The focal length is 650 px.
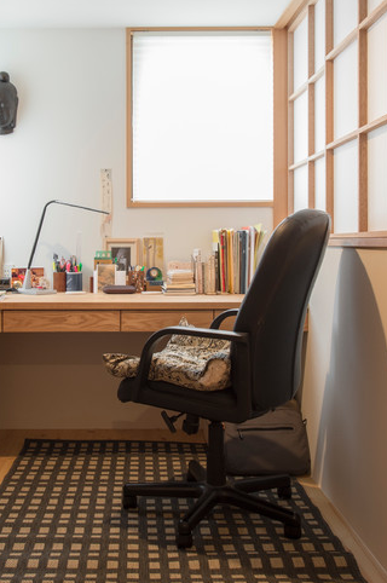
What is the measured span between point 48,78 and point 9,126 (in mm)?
361

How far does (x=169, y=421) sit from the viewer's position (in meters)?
2.51

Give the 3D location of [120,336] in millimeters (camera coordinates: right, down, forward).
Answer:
(-398, 238, 3497)

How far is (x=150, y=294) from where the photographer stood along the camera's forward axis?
128 inches

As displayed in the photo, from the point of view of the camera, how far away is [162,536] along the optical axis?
2.32m

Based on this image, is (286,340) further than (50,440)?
No

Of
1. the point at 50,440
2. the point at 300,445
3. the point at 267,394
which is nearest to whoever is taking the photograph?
the point at 267,394

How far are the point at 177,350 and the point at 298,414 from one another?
2.18ft

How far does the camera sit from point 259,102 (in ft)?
11.7

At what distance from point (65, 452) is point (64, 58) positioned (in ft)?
6.87

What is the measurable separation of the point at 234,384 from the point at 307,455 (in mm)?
892

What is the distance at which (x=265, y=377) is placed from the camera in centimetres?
221

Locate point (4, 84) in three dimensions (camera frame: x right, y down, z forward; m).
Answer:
(-1.02, -1.12, 3.34)

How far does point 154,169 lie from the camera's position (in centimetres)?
356

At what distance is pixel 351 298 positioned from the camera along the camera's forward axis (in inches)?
95.4

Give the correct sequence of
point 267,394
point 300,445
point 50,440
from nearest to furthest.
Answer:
1. point 267,394
2. point 300,445
3. point 50,440

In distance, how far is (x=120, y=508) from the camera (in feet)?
8.33

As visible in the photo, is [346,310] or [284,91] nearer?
[346,310]

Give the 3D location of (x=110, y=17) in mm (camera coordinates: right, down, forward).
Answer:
(-440, -1462, 3322)

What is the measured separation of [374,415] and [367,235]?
0.60 metres

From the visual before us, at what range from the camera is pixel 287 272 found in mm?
2095

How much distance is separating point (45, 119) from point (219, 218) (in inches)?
43.7

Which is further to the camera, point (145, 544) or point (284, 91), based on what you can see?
point (284, 91)
